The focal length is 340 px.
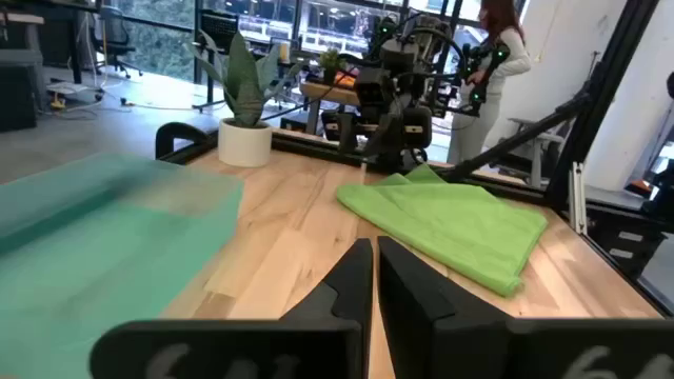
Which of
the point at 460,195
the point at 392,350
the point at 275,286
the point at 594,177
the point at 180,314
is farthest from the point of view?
the point at 594,177

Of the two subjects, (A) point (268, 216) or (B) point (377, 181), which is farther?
(B) point (377, 181)

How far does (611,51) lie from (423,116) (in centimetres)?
43.1

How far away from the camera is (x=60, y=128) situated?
9.531 feet

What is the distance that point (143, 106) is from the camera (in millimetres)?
3910

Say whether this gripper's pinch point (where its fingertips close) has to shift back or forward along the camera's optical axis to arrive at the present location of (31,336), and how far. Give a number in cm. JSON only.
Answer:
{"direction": "forward", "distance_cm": 14.5}

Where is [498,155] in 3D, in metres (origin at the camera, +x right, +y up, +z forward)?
(0.326, 0.078, 0.698)

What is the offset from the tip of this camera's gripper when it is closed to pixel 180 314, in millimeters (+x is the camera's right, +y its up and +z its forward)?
(-151, -88, 189)

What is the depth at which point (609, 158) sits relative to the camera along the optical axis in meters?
3.690

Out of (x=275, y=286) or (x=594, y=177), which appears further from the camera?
(x=594, y=177)

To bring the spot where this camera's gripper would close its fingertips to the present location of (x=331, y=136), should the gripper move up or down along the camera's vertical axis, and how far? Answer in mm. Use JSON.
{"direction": "up", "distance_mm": 120}

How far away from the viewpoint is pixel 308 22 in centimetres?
393.9

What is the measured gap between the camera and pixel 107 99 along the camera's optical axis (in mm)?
3934

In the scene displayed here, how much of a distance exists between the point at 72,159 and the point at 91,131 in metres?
0.737

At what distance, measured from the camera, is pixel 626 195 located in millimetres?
3750

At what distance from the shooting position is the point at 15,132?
8.716ft

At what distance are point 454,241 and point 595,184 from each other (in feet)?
14.017

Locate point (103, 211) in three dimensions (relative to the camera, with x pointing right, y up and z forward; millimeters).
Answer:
(-294, -22, 421)

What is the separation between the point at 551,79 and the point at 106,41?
17.865 feet

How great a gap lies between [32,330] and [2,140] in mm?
3175

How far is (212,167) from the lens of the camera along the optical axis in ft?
1.999

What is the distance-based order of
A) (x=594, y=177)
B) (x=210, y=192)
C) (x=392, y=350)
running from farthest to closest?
(x=594, y=177) > (x=210, y=192) > (x=392, y=350)

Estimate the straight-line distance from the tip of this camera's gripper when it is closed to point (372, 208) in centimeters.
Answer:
44.8

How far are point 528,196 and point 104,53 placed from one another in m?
5.376

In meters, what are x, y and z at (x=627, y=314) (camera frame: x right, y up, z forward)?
(0.357, -0.150, 0.420)

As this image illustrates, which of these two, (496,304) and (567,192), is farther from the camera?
(567,192)

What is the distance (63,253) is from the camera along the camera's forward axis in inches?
13.44
